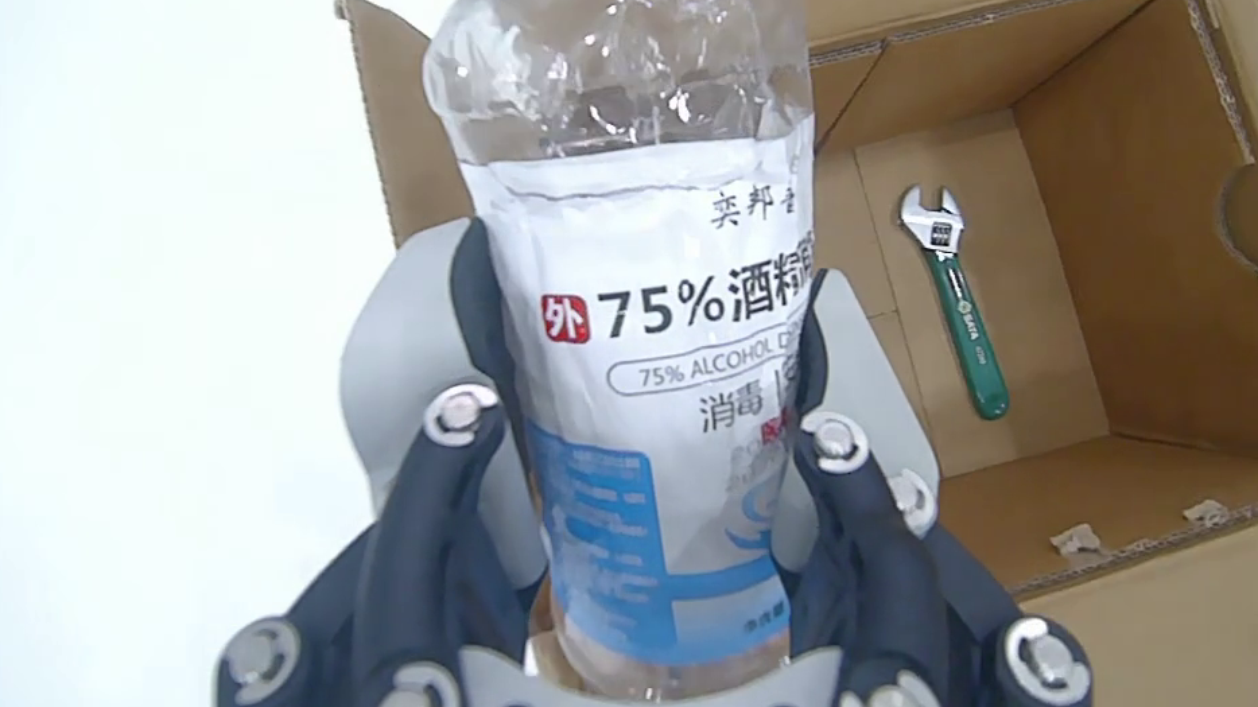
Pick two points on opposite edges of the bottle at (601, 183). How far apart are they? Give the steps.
True size ≈ 5.6 cm
Endpoints: (476, 213), (813, 133)
Apparent size = √((813 − 476)² + (213 − 133)²) = 346 px
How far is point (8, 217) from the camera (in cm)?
40.4
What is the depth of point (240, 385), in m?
0.400
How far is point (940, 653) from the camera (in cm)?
6.7
